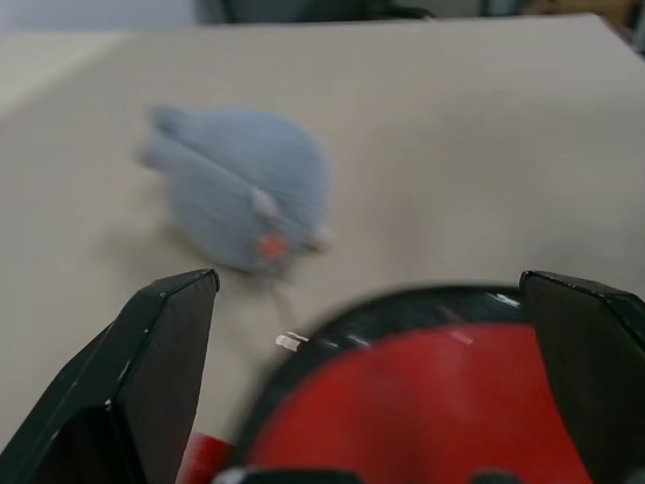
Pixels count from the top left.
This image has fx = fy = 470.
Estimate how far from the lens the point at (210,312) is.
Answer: Looks like 10.0cm.
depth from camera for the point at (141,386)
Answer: I'd estimate 6.4cm.
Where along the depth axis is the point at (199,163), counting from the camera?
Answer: Maybe 23.3cm.
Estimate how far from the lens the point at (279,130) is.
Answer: 23.9cm from the camera.
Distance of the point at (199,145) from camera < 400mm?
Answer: Yep.
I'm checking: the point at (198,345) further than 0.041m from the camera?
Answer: Yep.
